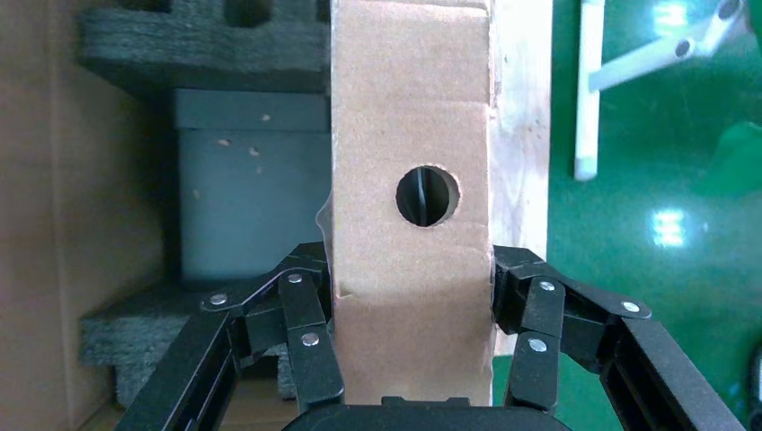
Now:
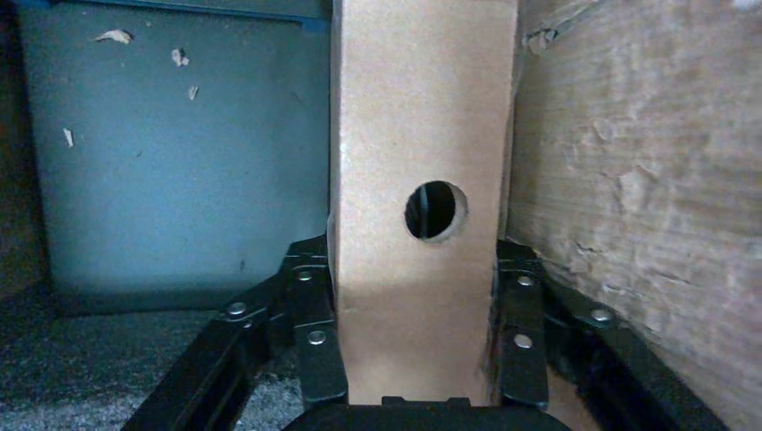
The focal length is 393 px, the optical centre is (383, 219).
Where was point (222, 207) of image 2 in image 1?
[274, 231]
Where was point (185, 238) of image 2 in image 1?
[253, 248]
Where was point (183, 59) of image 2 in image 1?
[256, 152]
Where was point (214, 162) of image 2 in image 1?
[270, 205]
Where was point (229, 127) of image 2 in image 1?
[278, 186]
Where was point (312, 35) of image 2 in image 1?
[323, 135]
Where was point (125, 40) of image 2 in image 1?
[227, 144]
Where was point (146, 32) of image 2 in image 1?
[236, 139]
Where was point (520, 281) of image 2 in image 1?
on the gripper
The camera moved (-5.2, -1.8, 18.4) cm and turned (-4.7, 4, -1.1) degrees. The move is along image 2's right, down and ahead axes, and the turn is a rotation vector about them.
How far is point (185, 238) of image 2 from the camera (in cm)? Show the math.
In image 1: (253, 248)
Lens distortion: small
With the camera's turn undone = (253, 248) rotated by (4.7, -4, 1.1) degrees = (222, 213)
Parallax in x = 222 - 185 = 37 px
Pixels from centre = 222 - 383 = -161 px
Depth = (focal length × move right - pixels from centre × move ahead) / parallax = (393 × (-5.2) - (-161) × 18.4) / 37 = (-2043.6 - (-2962.4)) / 37 = 918.8 / 37 = 24.8 cm
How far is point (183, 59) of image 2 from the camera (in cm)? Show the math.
In image 1: (256, 152)
Lens distortion: small
With the camera's turn undone = (256, 152) rotated by (4.7, -4, 1.1) degrees = (224, 113)
Parallax in y = 113 - 59 = 54 px
Pixels from centre = 113 - 219 = -106 px
Depth = (focal length × move down - pixels from centre × move ahead) / parallax = (393 × (-1.8) - (-106) × 18.4) / 54 = (-707.4 - (-1950.4)) / 54 = 1243 / 54 = 23.0 cm
